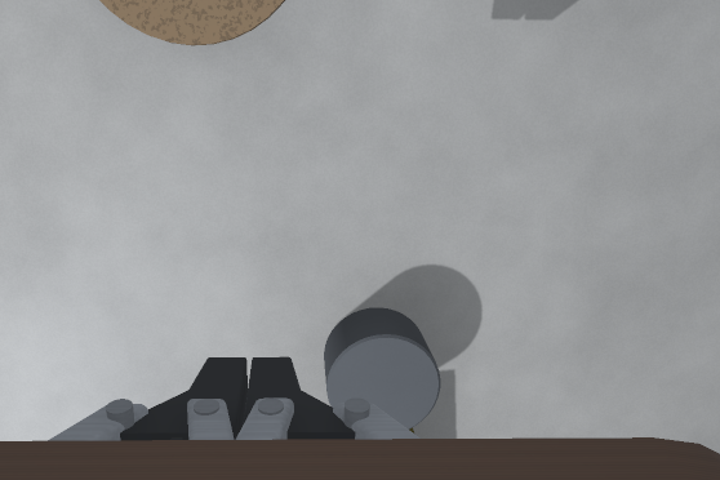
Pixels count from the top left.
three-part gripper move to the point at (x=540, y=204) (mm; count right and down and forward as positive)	[106, -10, 116]
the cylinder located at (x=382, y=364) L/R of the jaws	right
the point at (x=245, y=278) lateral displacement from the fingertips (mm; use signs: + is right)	-11
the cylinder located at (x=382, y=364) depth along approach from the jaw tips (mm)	83
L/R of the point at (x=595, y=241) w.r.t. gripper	right
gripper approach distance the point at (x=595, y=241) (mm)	115
